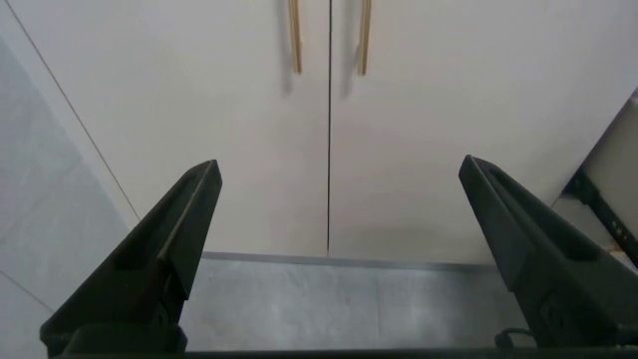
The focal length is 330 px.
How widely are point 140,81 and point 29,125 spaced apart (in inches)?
6.80

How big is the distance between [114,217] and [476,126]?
2.157 feet

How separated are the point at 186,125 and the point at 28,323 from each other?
36.6cm

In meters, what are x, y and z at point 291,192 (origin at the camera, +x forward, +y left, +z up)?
(0.560, 0.046, -0.016)

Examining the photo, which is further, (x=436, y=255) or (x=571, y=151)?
(x=436, y=255)

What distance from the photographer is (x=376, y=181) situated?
1.756ft

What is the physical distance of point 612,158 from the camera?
45.5 cm

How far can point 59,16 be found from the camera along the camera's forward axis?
0.37 meters

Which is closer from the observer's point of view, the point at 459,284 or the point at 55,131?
the point at 55,131

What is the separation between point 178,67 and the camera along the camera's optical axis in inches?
16.17

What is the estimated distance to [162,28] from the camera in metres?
0.38

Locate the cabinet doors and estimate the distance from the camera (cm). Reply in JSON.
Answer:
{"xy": [330, 120], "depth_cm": 45.8}

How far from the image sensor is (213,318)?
68.9 cm

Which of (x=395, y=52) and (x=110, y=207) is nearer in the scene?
(x=395, y=52)

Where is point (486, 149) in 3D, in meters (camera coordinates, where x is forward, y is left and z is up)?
(0.481, -0.255, 0.052)

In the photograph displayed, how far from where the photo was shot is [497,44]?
14.82 inches

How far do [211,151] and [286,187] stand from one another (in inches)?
5.35

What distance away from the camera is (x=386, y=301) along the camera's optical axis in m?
0.72
